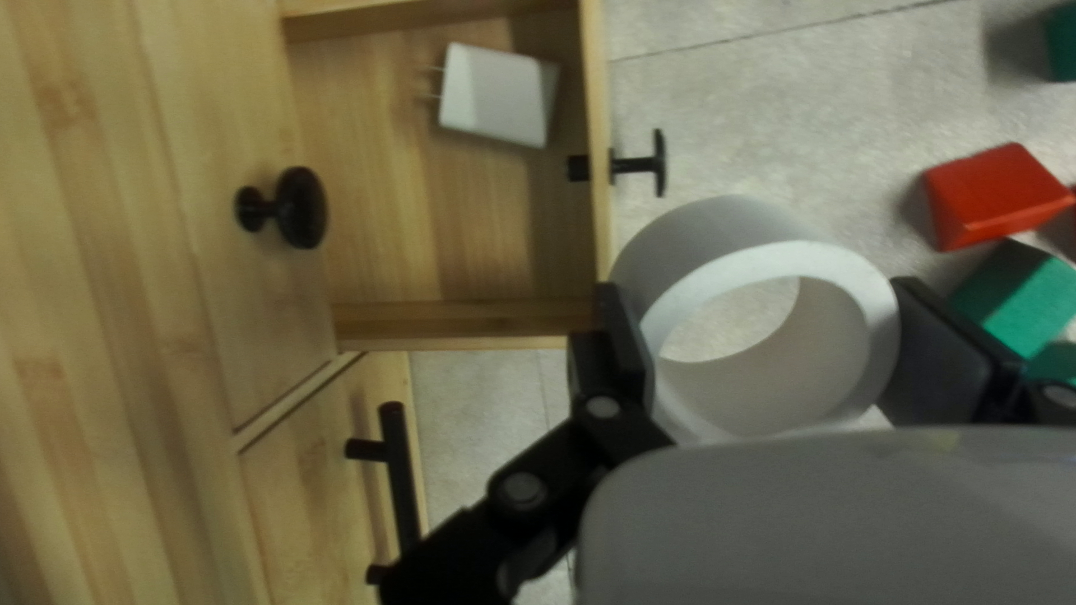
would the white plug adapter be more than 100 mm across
no
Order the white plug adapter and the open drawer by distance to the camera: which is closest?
white plug adapter
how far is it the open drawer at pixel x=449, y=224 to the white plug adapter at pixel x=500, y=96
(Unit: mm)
75
